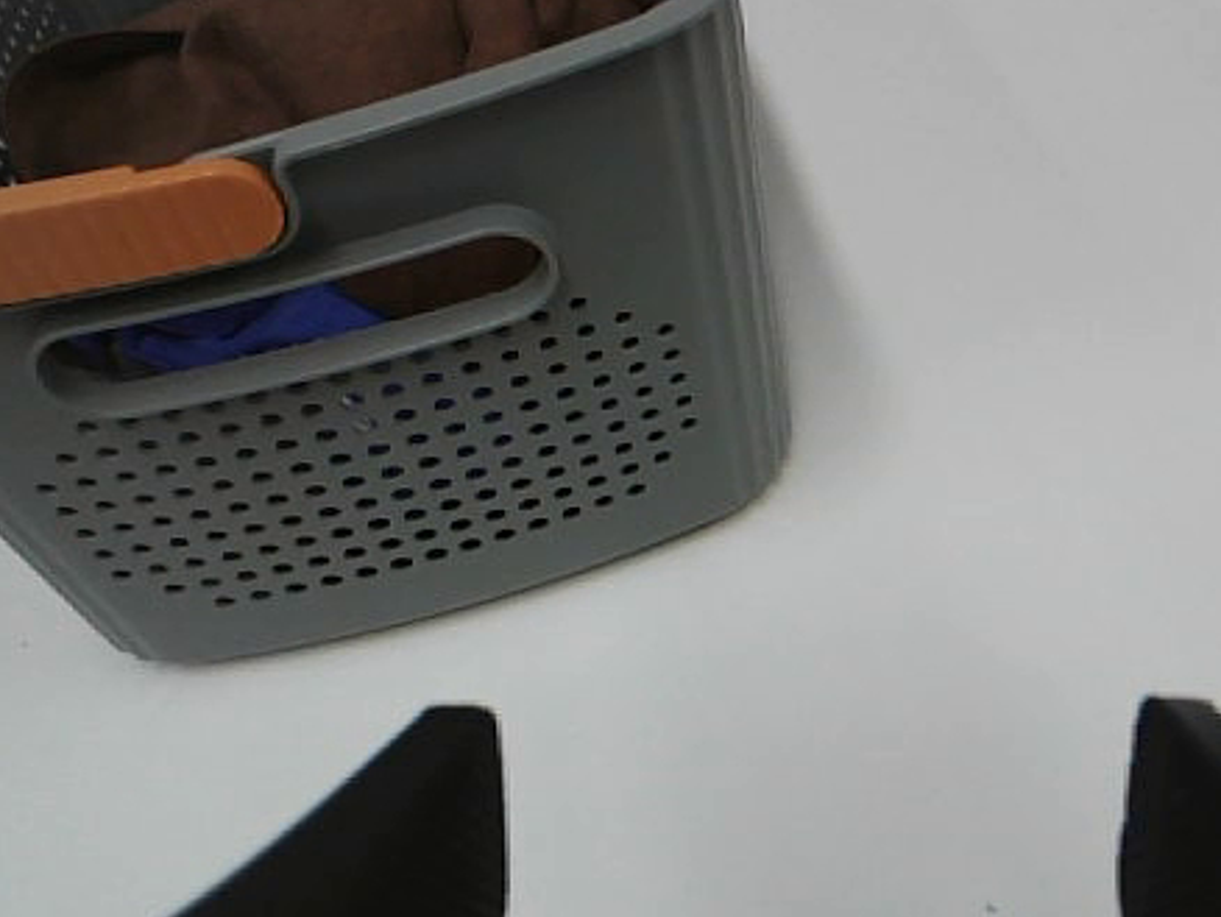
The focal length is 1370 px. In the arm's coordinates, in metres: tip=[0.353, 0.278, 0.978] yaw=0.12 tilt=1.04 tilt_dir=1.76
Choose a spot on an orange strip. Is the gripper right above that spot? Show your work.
Orange strip: pixel (87, 238)
Spot straight below the gripper: below the image
Error right in the image ≈ -0.156 m
Error up in the image ≈ 0.161 m
Image right, in the arm's axes = (cos(yaw), sin(yaw)) = (cos(0.12), sin(0.12)) = (0.993, 0.120)
Image up, in the arm's axes = (-sin(yaw), cos(yaw)) = (-0.120, 0.993)
Move = error right * image right + error up * image up = -0.156 * (0.993, 0.120) + 0.161 * (-0.120, 0.993) = (-0.174, 0.141) m
Target = tip + move = (0.353, 0.278) + (-0.174, 0.141) = (0.179, 0.419) m
Length of the move = sqrt((-0.174)^2 + 0.141^2) = 0.224 m
Lined up (within 0.02 m)? 0.224 >= 0.02, so no
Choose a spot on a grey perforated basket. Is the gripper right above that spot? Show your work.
Grey perforated basket: pixel (480, 427)
Spot straight below the gripper: below the image
Error right in the image ≈ -0.105 m
Error up in the image ≈ 0.185 m
Image right, in the arm's axes = (cos(yaw), sin(yaw)) = (cos(0.12), sin(0.12)) = (0.993, 0.120)
Image up, in the arm's axes = (-sin(yaw), cos(yaw)) = (-0.120, 0.993)
Move = error right * image right + error up * image up = -0.105 * (0.993, 0.120) + 0.185 * (-0.120, 0.993) = (-0.126, 0.171) m
Target = tip + move = (0.353, 0.278) + (-0.126, 0.171) = (0.227, 0.449) m
Length of the move = sqrt((-0.126)^2 + 0.171^2) = 0.212 m
Lined up (within 0.02 m)? 0.212 >= 0.02, so no
